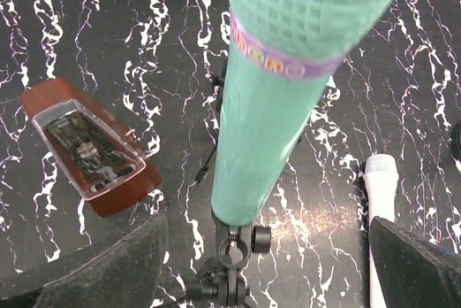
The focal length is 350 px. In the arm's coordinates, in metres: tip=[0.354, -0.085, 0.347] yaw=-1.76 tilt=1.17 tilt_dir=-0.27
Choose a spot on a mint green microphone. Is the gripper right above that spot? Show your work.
Mint green microphone: at (299, 17)
Spot straight below the gripper: (249, 241)
Offset right in the image ≈ -0.009 m, after correcting for the viewing angle (in raw pixels, the point is right of the landing spot)
Offset up in the image ≈ 0.031 m
Image right, in the arm's axes = (cos(yaw), sin(yaw)) = (cos(-1.76), sin(-1.76)) = (-0.188, -0.982)
Image up, in the arm's axes = (-sin(yaw), cos(yaw)) = (0.982, -0.188)
Move = offset right · image right + offset up · image up = -0.009 · (-0.188, -0.982) + 0.031 · (0.982, -0.188) = (0.032, 0.003) m
New position = tip + move = (0.354, -0.085) + (0.032, 0.003) = (0.386, -0.082) m
Distance to move = √(0.032² + 0.003²) = 0.032 m
Lined up (within 0.02 m)? 0.032 ≥ 0.02, so no
